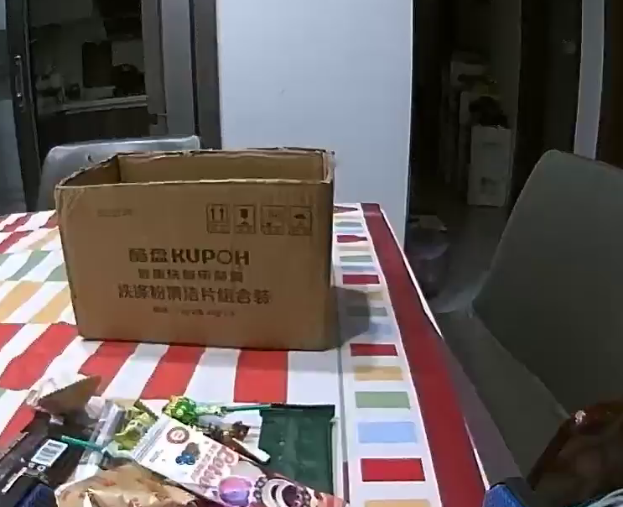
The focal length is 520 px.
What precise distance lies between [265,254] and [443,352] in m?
0.179

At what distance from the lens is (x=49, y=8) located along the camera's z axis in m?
3.339

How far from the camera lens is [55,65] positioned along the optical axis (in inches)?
141.12

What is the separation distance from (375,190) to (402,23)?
55.0 cm

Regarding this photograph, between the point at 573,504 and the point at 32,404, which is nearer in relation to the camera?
the point at 32,404

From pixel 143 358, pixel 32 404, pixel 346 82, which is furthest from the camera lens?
pixel 346 82

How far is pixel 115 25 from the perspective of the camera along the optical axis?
11.390 ft

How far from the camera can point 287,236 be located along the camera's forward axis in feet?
1.302

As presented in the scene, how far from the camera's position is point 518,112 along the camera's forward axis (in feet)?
10.909

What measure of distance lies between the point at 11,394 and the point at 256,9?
139.1cm

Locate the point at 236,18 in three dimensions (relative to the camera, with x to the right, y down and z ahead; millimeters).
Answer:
(-215, -728, 1462)

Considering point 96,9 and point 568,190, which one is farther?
point 96,9

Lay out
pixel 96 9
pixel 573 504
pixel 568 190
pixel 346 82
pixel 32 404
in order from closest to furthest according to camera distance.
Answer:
1. pixel 32 404
2. pixel 573 504
3. pixel 568 190
4. pixel 346 82
5. pixel 96 9

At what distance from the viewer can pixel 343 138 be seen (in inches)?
63.10

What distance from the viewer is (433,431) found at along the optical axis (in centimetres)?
34.2

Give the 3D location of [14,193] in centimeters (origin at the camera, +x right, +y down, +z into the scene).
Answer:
(-115.8, -27.1, 179.9)

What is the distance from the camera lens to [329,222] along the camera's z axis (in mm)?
395

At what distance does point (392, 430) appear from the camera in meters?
0.344

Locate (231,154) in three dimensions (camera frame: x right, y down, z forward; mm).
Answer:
(-81, -103, 522)

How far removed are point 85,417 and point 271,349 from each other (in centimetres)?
16.9

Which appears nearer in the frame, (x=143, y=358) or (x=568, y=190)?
(x=143, y=358)

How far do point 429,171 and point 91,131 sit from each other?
261.0 cm

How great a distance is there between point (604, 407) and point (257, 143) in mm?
1356
